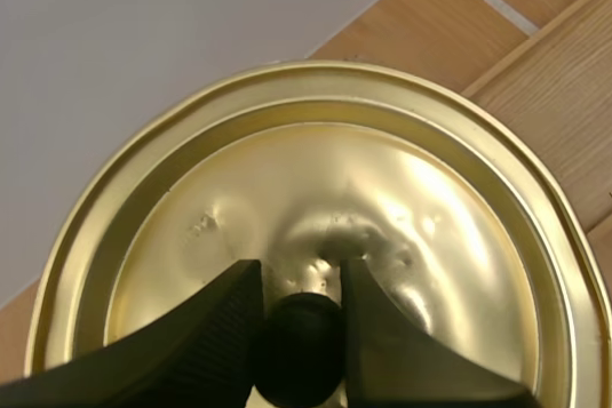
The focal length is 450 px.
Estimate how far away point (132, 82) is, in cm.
37.0
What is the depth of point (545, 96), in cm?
43.0
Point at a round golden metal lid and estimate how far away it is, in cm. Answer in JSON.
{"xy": [299, 167], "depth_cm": 15.5}
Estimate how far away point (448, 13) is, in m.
0.51
